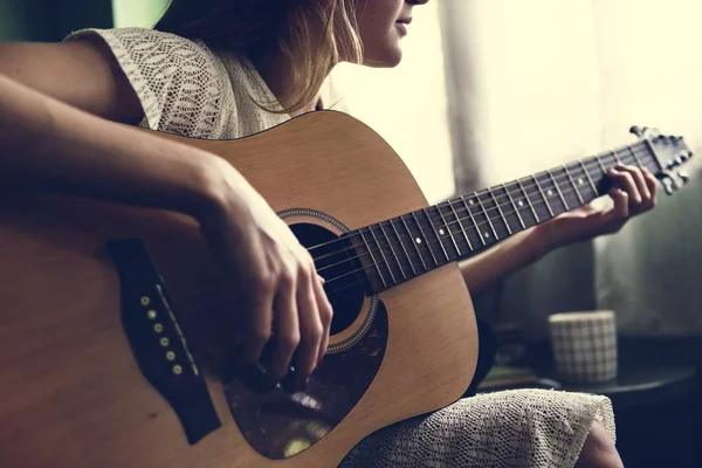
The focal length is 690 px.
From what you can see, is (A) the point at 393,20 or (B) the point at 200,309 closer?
(B) the point at 200,309

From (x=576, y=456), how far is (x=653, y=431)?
0.84 metres

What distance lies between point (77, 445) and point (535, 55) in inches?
52.2

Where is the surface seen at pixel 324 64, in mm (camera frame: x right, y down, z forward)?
(-39, -249, 1017)

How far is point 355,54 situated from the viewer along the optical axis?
3.53ft

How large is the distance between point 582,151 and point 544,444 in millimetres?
929

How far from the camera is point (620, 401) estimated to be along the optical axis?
4.00ft

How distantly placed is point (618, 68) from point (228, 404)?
1181 millimetres

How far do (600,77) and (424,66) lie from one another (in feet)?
1.47

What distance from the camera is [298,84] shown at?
1.01m

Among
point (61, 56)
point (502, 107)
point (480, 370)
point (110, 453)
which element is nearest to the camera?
point (110, 453)

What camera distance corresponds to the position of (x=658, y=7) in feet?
4.61

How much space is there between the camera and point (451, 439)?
0.80 meters

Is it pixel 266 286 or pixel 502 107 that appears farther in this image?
pixel 502 107

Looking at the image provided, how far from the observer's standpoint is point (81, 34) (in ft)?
2.58

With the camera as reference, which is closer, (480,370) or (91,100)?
(91,100)

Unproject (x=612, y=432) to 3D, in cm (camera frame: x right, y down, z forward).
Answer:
(32, 24, 85)

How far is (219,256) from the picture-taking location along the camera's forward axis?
63 centimetres

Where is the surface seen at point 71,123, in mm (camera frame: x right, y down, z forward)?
(-235, -93, 582)

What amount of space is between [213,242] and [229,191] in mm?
49

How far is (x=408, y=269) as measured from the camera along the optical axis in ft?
2.76

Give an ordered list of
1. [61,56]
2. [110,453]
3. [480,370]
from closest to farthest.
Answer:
[110,453]
[61,56]
[480,370]

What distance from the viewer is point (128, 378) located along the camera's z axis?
0.59m
